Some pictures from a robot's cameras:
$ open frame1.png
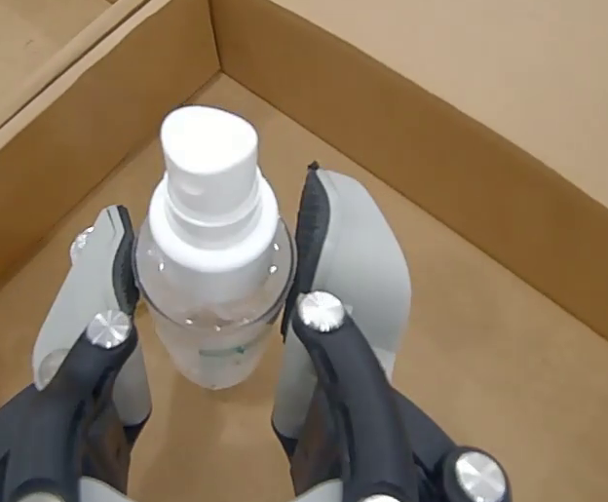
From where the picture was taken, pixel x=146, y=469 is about 19 centimetres away.
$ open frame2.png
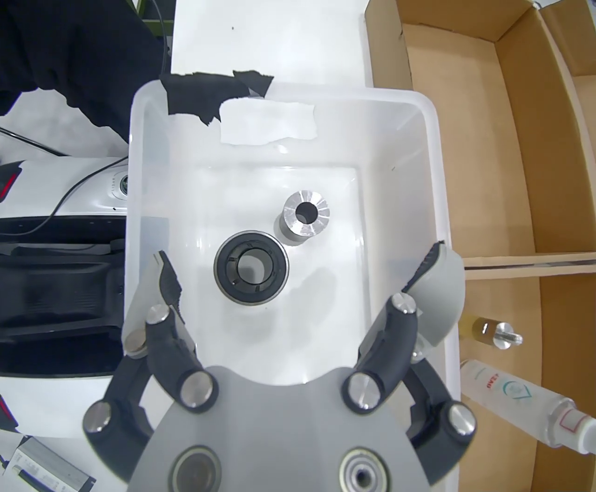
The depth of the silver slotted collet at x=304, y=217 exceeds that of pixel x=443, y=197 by 4 centimetres.
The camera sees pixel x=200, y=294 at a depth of 21 centimetres.
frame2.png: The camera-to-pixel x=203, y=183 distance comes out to 22 centimetres.
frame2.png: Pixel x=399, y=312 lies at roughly 8 centimetres from the camera.
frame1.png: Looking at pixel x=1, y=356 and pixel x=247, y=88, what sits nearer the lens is pixel x=1, y=356.
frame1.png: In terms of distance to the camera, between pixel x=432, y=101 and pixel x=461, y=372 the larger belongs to pixel x=461, y=372.
